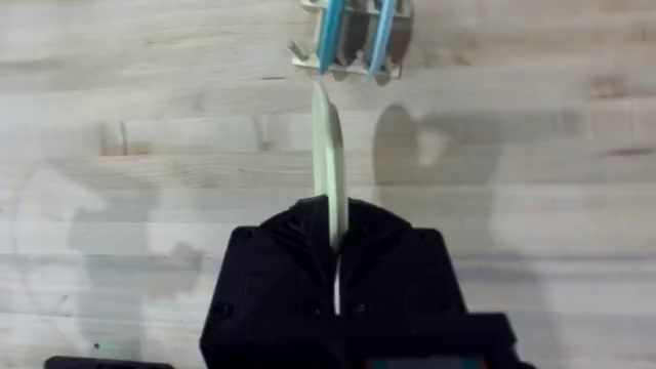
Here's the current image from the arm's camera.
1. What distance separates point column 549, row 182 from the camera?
Roughly 41 cm.
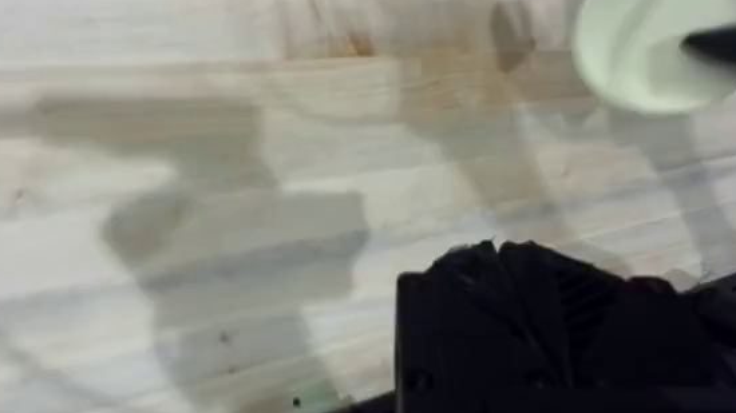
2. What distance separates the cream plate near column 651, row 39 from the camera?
Roughly 34 cm.
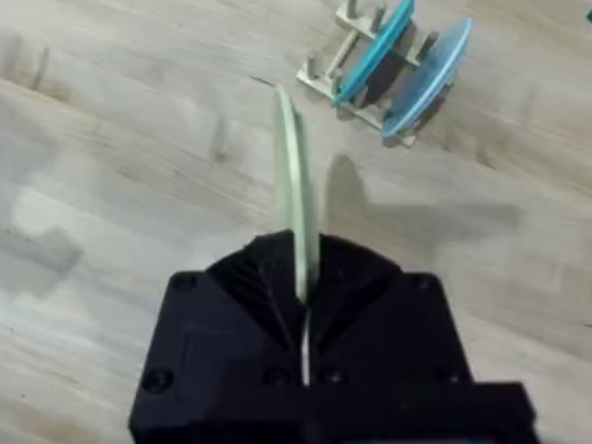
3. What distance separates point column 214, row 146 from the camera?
Roughly 47 cm.
